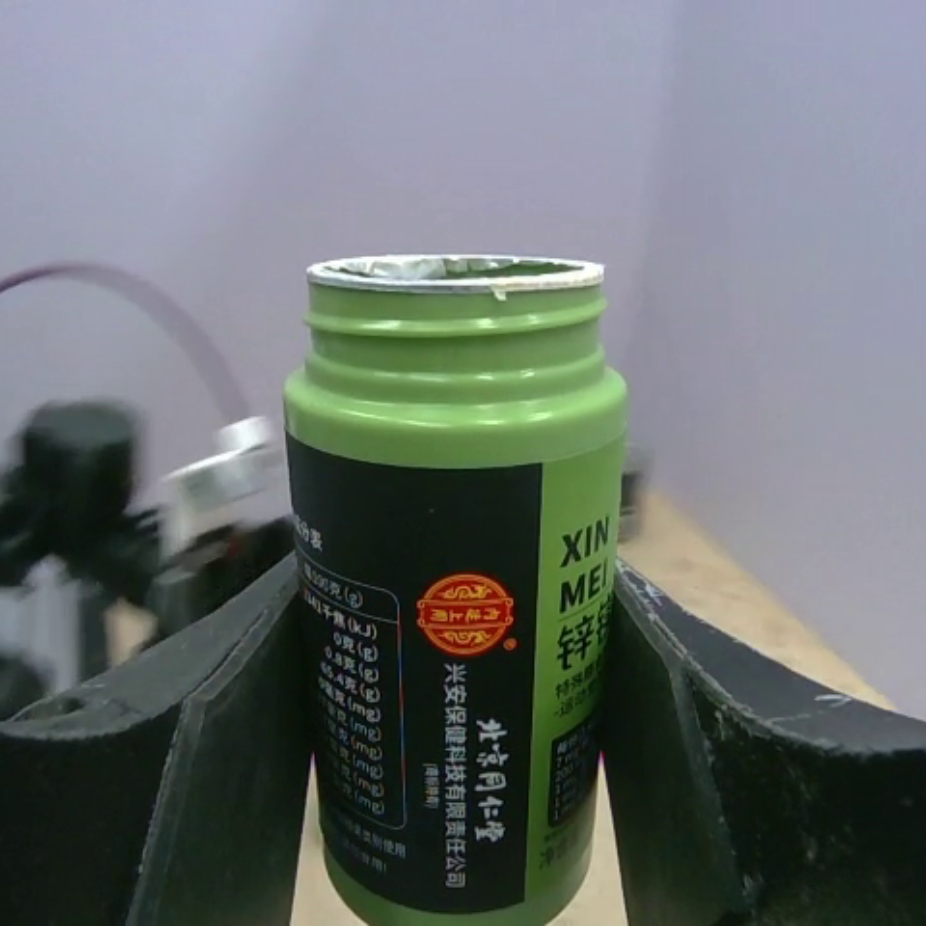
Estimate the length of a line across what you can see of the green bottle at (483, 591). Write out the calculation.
Actual size ~ 4.5 cm
Edges: (301, 591), (610, 591)
Apparent size = 610 - 301 = 309 px
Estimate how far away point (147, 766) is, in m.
0.063
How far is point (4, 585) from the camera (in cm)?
47.2
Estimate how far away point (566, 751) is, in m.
0.112
